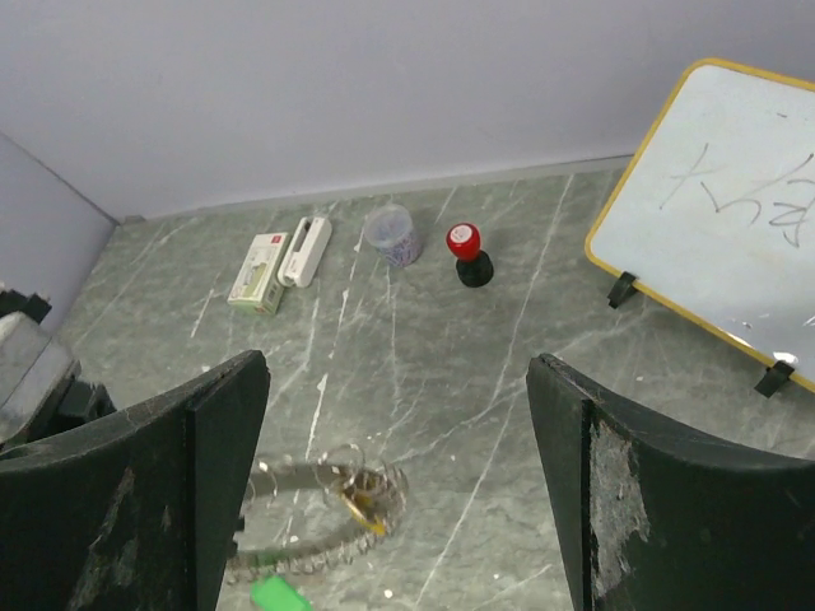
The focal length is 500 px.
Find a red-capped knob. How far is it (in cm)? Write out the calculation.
Pixel: (462, 238)
Edges: (462, 223), (462, 260)
Size in pixels = 260 - 223 = 37 px
Real size: about 3.9 cm
Depth = focal length * real size / size in pixels = 500 * 3.9 / 37 = 52.7 cm
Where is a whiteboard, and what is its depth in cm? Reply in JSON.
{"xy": [706, 217], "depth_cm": 45.1}
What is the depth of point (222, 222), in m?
0.797
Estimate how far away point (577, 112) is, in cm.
58.3
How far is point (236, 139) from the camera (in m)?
0.705
